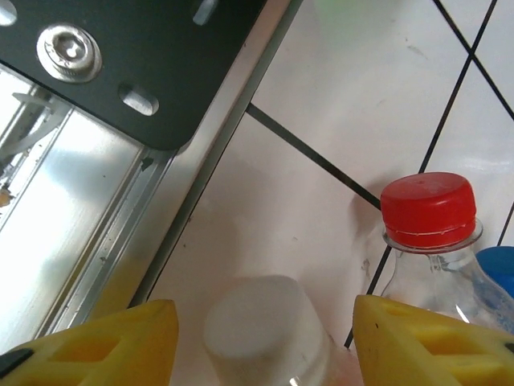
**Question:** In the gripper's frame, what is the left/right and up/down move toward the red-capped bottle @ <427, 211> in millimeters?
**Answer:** 53 mm right, 23 mm up

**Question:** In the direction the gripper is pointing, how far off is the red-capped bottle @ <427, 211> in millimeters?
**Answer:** 20 mm

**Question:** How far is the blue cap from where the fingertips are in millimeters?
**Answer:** 136 mm

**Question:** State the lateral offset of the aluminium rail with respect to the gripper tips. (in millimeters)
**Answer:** 49 mm left

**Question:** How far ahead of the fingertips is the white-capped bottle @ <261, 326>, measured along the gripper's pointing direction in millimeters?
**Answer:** 13 mm

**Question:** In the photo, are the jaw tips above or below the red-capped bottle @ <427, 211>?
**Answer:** below

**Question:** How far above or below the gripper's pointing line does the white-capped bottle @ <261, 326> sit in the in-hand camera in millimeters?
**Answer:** 20 mm down

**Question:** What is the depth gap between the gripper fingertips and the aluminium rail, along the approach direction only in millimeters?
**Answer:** 9 mm

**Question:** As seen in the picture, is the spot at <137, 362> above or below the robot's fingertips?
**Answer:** below

